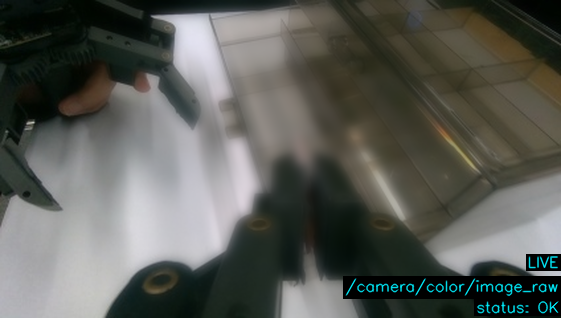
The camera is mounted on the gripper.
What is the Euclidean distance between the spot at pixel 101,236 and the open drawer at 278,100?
approx 185 mm

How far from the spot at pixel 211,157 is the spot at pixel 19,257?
approx 136 mm

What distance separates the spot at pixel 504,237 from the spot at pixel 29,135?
About 380 mm apart.

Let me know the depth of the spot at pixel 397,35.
That's 227 mm.

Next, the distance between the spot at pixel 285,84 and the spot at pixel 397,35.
That's roughly 114 mm.

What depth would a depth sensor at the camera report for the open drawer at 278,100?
Maybe 282 mm.

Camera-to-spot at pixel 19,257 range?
Somewhere near 178 mm.

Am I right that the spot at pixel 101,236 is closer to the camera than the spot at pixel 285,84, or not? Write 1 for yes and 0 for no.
1

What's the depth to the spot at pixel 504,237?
The spot at pixel 504,237 sits about 212 mm away.

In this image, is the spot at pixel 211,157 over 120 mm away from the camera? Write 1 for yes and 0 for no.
1

